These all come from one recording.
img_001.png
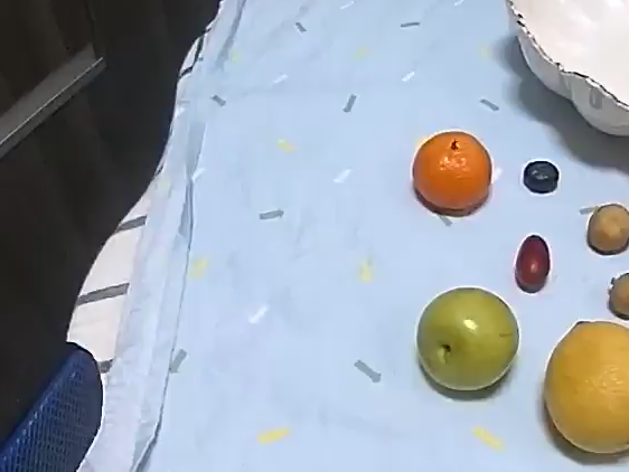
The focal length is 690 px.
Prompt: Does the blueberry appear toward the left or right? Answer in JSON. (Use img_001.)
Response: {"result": "right"}

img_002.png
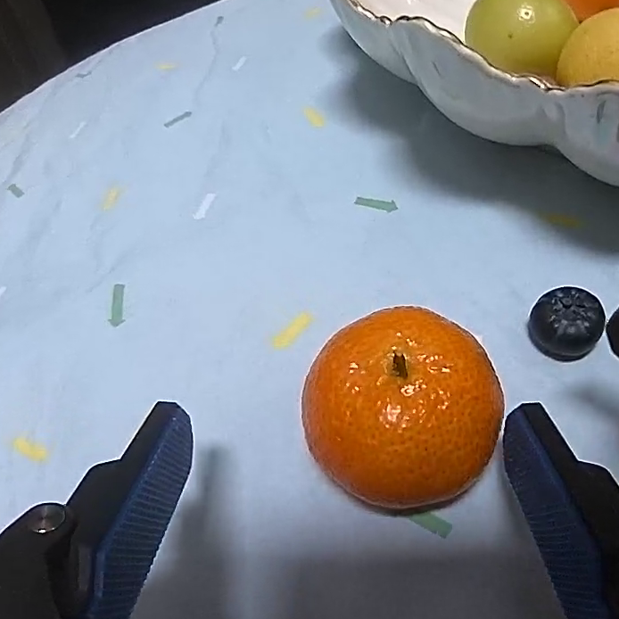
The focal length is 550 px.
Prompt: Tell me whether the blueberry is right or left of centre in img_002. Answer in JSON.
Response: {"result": "right"}

